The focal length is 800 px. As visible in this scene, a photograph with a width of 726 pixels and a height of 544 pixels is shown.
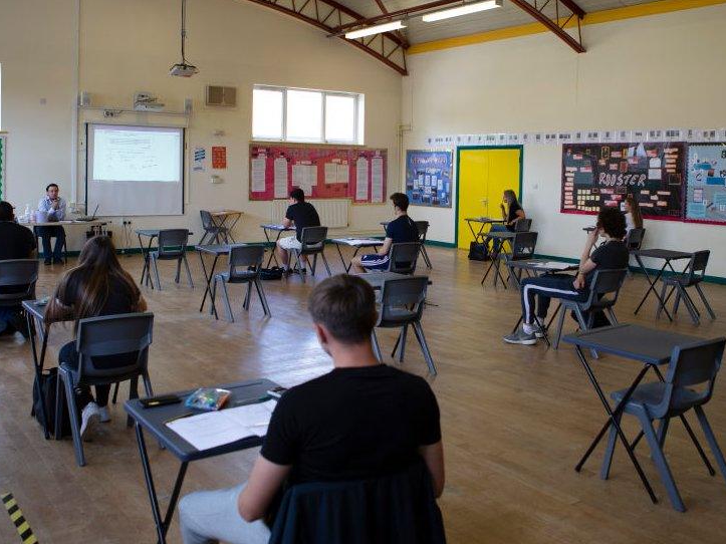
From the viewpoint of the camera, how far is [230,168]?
14020 mm

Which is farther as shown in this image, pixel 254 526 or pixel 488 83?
pixel 488 83

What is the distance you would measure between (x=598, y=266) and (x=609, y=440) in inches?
104

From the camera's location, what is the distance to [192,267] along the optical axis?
11455mm

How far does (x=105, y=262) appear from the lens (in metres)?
4.19

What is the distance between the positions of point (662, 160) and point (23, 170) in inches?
367

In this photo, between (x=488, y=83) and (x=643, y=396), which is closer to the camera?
(x=643, y=396)

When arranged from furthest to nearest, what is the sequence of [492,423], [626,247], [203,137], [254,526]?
1. [203,137]
2. [626,247]
3. [492,423]
4. [254,526]

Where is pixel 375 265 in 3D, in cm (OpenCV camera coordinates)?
(12, -7, 820)

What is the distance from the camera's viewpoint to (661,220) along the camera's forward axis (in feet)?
37.8

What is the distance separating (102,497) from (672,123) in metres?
9.95

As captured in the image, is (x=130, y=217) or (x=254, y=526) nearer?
(x=254, y=526)

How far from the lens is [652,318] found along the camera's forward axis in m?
8.13

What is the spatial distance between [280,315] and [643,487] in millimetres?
4744

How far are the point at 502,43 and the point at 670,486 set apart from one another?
11225mm

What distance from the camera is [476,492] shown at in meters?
3.66

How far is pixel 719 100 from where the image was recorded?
10667 mm

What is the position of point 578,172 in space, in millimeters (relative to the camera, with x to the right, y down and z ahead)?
(3411, -1578, 12558)

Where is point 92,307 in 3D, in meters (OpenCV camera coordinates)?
(-1.39, 0.18, 4.10)

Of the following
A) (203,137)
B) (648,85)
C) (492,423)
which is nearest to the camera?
(492,423)

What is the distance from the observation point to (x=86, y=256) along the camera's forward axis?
415cm

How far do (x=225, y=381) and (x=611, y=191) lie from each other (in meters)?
8.37

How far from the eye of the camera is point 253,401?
2.63 meters
